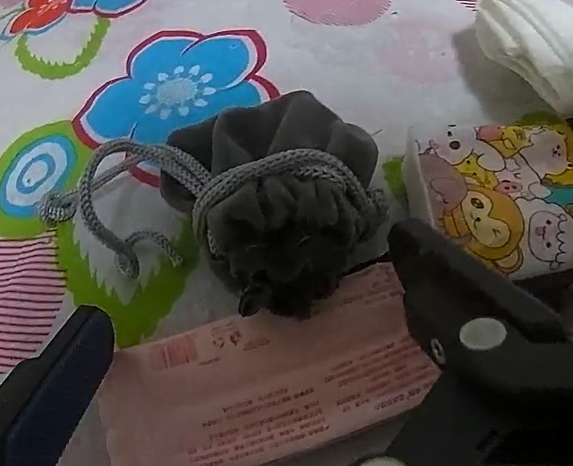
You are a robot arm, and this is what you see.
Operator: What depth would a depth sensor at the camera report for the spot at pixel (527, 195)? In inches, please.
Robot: 4.2
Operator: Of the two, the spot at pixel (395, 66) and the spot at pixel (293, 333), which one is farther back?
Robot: spot at pixel (395, 66)
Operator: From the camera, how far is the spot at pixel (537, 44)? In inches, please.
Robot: 4.8
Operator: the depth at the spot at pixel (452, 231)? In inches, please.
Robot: 4.1
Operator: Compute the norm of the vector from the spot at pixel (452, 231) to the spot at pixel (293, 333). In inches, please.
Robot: 1.8
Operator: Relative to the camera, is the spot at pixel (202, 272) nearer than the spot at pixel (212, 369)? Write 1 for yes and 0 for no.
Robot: 0
